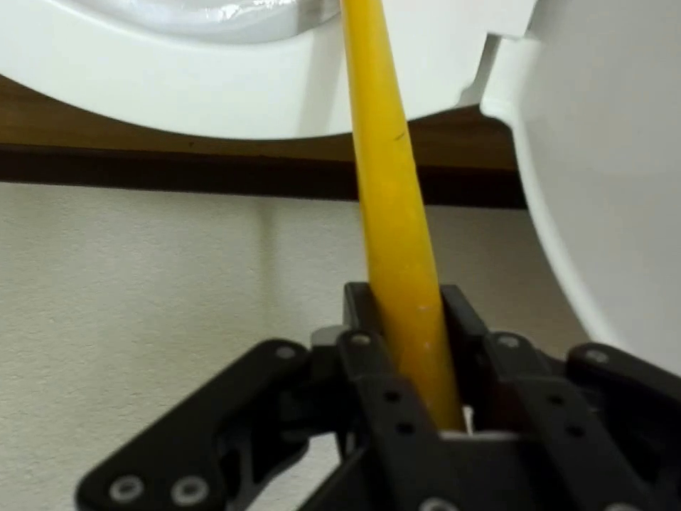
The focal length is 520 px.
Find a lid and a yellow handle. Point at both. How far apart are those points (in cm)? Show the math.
Lid: pixel (628, 87), depth ~ 26.9 cm
Yellow handle: pixel (397, 237), depth ~ 15.6 cm
Offset in the image plane ~ 16.0 cm
Depth offset = 26.9 - 15.6 = 11.3 cm
Total distance = sqrt(offset in the image plane**2 + depth offset**2) = sqrt(16.0**2 + 11.3**2) = 19.6 cm
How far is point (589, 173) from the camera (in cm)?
29.5
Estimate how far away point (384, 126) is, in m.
0.181
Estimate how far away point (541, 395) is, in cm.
9.8
